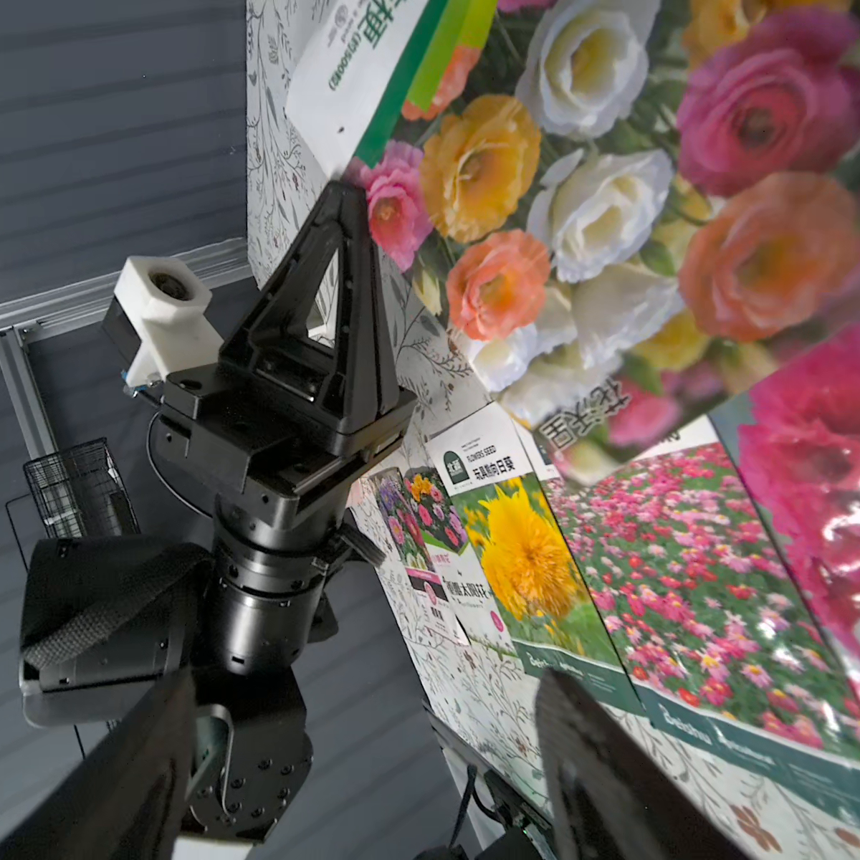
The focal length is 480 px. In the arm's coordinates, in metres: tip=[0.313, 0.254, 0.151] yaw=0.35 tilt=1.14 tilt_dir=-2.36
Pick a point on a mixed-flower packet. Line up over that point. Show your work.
Mixed-flower packet: at (668, 183)
Where the gripper would land: (812, 437)
Gap right in the picture ≈ -0.072 m
Gap up in the picture ≈ 0.038 m
Picture right, in the arm's axes = (cos(yaw), sin(yaw)) = (cos(0.35), sin(0.35)) = (0.939, 0.343)
Picture up, in the arm's axes = (-sin(yaw), cos(yaw)) = (-0.343, 0.939)
Move = gap right × picture right + gap up × picture up = -0.072 × (0.939, 0.343) + 0.038 × (-0.343, 0.939) = (-0.081, 0.011) m
New position = tip + move = (0.313, 0.254) + (-0.081, 0.011) = (0.232, 0.265) m
Length of the move = √((-0.081)² + 0.011²) = 0.082 m
Lined up to begin with (within 0.02 m)? 0.082 ≥ 0.02, so no
